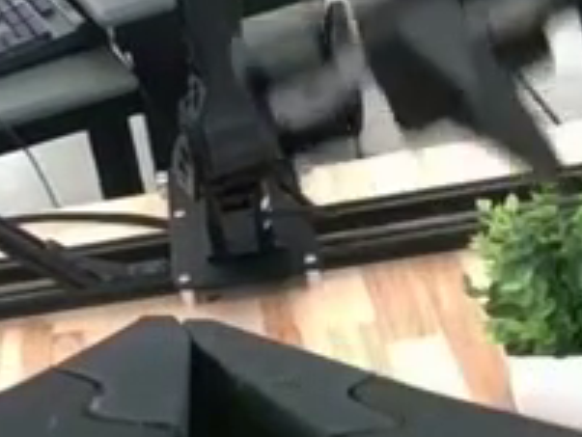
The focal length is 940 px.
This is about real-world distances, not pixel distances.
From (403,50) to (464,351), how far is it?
0.435 meters

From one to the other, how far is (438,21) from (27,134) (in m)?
0.810

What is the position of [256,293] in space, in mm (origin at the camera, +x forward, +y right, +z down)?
(811, -32, 64)

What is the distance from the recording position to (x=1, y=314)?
0.816 meters

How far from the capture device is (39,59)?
3.739 ft

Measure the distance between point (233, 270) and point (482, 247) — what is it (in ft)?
0.819

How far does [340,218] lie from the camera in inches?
34.11

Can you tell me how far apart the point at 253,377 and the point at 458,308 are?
0.706m

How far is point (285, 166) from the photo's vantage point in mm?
856

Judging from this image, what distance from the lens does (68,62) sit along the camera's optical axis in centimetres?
113.4

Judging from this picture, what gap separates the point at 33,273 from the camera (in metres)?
0.842

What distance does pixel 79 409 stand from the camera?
6.7 cm

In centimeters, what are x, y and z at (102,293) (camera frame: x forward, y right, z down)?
(81.6, -16.6, 6.6)

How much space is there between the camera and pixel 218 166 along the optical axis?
764mm

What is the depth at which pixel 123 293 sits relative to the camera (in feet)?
2.685

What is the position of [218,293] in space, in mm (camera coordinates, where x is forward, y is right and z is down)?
(814, -64, 64)

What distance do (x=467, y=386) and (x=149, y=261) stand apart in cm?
29.3
